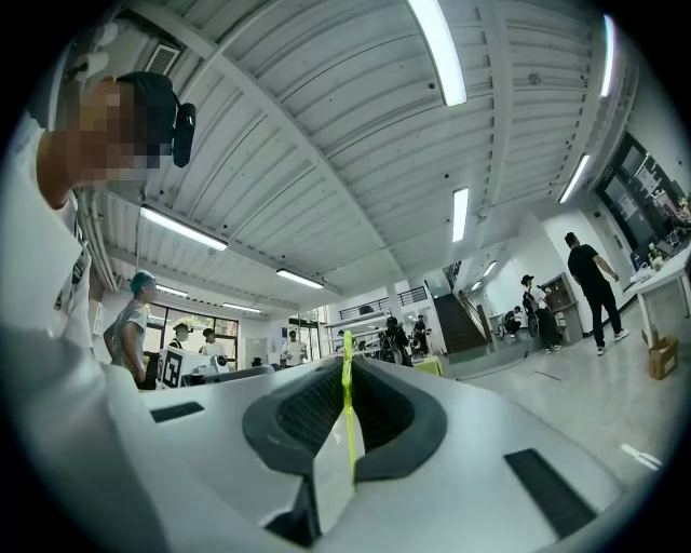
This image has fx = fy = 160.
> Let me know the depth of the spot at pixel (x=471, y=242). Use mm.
3488
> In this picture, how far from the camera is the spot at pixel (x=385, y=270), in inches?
168.9
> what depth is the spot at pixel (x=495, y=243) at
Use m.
3.299
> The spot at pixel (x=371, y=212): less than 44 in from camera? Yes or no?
no
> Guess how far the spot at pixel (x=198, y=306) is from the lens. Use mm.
4304
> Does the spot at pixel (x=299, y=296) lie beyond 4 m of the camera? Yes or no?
yes
